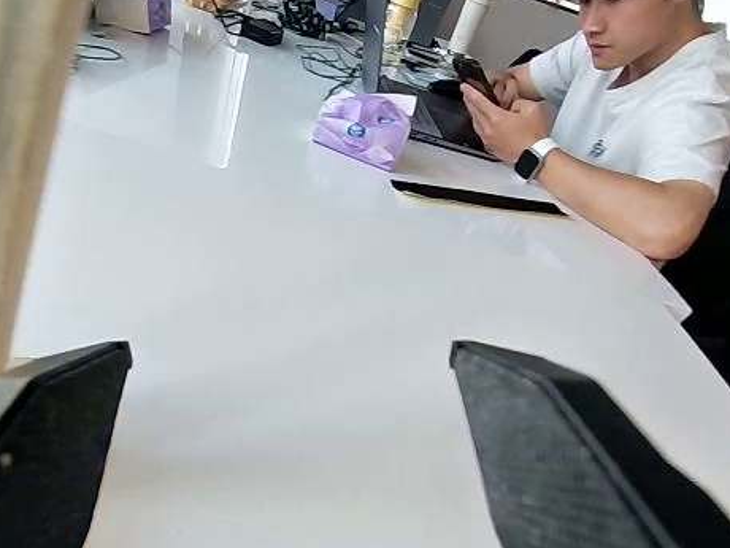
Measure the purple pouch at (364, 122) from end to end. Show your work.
Physical span ≈ 10.7 cm
Edge pixels: (323, 108), (406, 136)
Span in pixels = √((406 - 323)² + (136 - 108)²) = 88 px
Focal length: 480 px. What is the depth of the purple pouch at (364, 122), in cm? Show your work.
Distance = focal length × physical span / span in pixels = 480 × 10.7 / 88 = 58.4 cm
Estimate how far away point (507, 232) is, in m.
0.55
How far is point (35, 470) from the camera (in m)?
0.07
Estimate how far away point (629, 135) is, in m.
0.73
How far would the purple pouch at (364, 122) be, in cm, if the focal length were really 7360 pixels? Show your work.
Distance = focal length × physical span / span in pixels = 7360 × 10.7 / 88 = 894.9 cm
